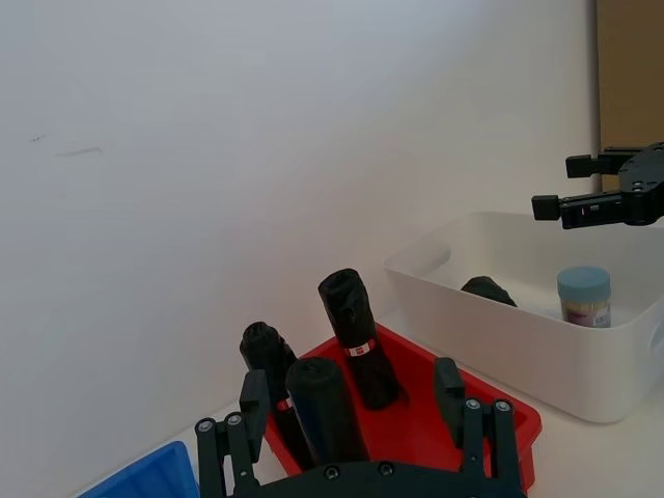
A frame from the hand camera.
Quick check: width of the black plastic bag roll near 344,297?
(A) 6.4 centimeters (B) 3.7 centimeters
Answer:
B
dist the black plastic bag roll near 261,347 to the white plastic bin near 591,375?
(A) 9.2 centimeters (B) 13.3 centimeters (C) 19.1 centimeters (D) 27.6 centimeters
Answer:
D
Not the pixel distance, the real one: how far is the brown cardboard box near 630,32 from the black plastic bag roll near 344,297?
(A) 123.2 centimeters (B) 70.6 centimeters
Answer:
B
